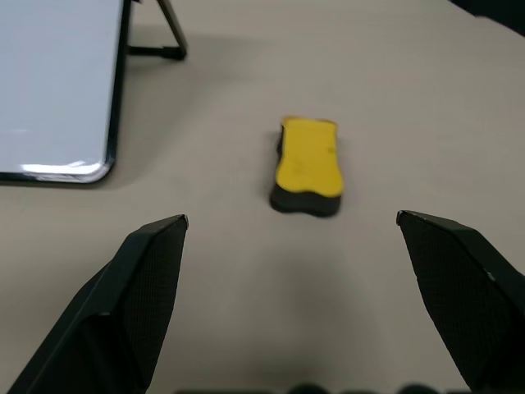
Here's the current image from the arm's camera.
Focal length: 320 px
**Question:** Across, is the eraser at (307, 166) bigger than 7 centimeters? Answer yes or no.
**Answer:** no

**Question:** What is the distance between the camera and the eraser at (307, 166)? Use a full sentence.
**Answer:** The camera is separated from the eraser at (307, 166) by 17.9 centimeters.

